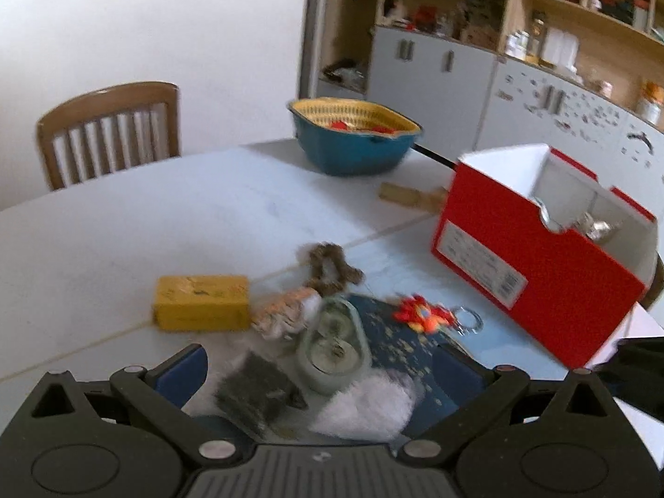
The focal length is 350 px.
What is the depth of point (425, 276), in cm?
32.9
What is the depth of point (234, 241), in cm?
34.1
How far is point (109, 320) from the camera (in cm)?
24.6
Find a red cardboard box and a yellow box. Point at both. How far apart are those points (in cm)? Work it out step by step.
Red cardboard box: at (566, 288), depth ~ 23.9 cm
Yellow box: at (187, 302), depth ~ 23.2 cm
Difference in the image plane ~ 29.8 cm
Depth difference = 23.9 - 23.2 = 0.7 cm
Distance = sqrt(difference in the image plane**2 + depth difference**2) = sqrt(29.8**2 + 0.7**2) = 29.8 cm
